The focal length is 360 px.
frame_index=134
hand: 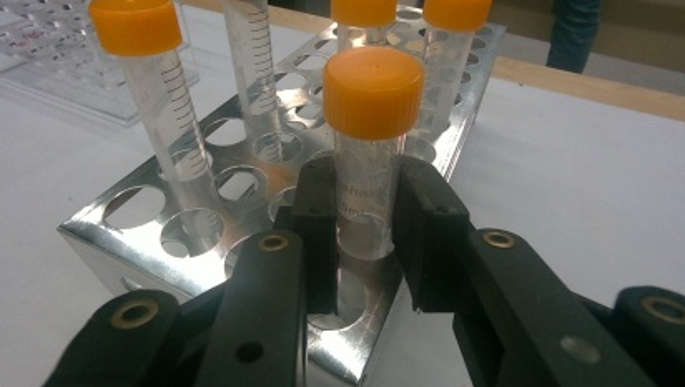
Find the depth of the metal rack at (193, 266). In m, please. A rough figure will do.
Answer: 0.10 metres.
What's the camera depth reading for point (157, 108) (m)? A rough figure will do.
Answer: 0.11 metres.
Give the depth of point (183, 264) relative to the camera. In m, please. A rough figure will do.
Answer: 0.10 metres.
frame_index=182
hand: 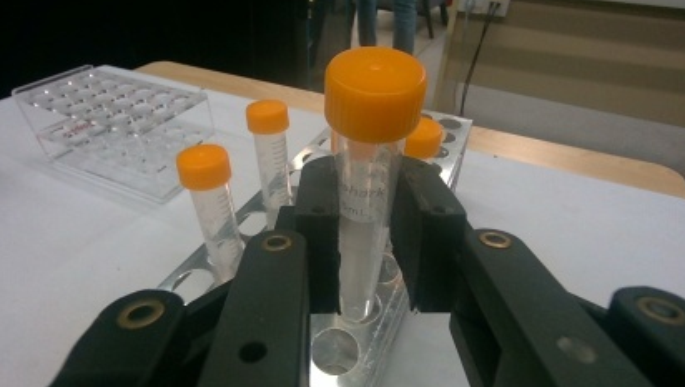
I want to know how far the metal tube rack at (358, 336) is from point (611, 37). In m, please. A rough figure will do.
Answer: 1.47 metres.
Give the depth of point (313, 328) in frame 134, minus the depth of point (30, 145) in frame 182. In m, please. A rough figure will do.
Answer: -0.30 metres.
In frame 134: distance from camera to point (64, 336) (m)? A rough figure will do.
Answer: 0.16 metres.
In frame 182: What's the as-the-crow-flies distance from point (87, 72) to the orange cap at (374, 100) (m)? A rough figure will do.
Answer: 0.42 metres.
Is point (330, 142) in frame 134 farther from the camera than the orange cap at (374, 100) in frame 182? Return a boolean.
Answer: True
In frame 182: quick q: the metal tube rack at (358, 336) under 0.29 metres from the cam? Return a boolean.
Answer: True
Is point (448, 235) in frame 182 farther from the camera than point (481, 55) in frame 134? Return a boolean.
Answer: False
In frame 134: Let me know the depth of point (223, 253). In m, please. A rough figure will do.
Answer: 0.10 metres.
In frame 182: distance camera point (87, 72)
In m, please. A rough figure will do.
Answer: 0.37 metres.
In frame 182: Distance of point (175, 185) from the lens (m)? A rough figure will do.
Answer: 0.32 metres.
